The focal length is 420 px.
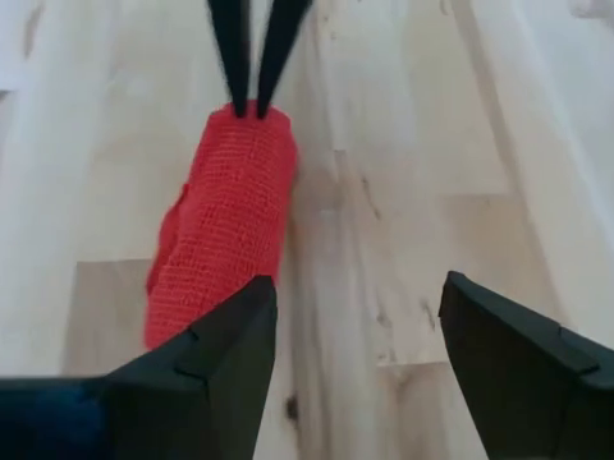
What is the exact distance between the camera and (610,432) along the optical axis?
5.1 centimetres

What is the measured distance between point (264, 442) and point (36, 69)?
231 mm

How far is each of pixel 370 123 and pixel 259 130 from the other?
0.098 m

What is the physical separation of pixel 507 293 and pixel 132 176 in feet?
0.626

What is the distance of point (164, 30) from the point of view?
254 mm

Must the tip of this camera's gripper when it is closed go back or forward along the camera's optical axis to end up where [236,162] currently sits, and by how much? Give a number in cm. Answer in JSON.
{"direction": "forward", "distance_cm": 4.0}

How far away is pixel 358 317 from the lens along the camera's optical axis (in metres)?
0.185

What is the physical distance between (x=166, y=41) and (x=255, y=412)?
0.235m

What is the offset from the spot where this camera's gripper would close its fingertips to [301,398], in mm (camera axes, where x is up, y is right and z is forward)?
(-50, -17, 60)

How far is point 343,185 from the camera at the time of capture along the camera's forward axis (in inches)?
8.45

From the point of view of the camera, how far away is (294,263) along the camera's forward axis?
196mm

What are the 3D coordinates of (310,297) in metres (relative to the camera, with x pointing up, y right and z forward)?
(-0.030, 0.002, 0.189)

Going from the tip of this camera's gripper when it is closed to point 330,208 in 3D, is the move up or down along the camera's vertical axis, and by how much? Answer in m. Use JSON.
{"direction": "up", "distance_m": 0.028}

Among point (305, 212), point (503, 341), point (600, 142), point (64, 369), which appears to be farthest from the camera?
point (600, 142)

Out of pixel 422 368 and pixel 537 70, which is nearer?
pixel 422 368

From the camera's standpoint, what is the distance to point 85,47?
9.63 inches

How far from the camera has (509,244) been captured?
20.4 cm

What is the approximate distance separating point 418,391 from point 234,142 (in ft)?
0.404

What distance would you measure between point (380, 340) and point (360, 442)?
41mm

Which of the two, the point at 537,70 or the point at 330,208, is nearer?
the point at 330,208

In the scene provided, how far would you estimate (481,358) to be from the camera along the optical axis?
3.26 inches

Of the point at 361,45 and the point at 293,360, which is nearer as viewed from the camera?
the point at 293,360

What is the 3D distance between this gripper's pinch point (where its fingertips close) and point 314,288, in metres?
0.084

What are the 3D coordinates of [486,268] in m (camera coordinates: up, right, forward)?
(-0.019, 0.087, 0.197)

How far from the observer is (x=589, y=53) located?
266mm

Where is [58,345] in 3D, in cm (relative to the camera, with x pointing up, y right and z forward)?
(-4.8, -10.3, 17.6)

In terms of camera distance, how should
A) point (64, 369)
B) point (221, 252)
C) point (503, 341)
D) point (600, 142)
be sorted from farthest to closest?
point (600, 142) → point (64, 369) → point (221, 252) → point (503, 341)
